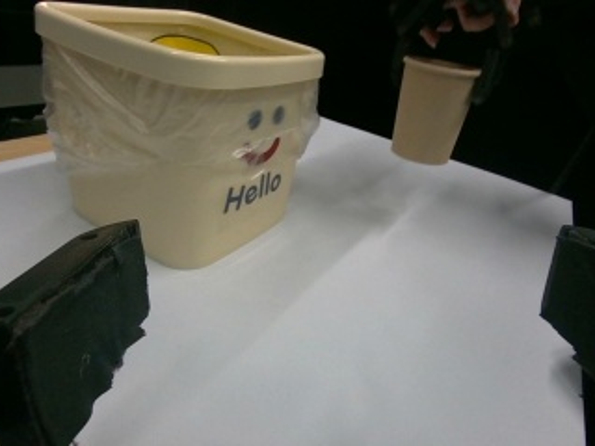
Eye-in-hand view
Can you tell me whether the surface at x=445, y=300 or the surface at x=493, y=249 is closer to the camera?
The surface at x=445, y=300

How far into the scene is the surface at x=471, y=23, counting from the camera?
0.342 m

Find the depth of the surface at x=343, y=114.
0.768 m

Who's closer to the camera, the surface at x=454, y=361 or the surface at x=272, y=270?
The surface at x=454, y=361

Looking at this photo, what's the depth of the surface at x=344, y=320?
0.271 m

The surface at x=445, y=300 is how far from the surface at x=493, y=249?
0.124 m

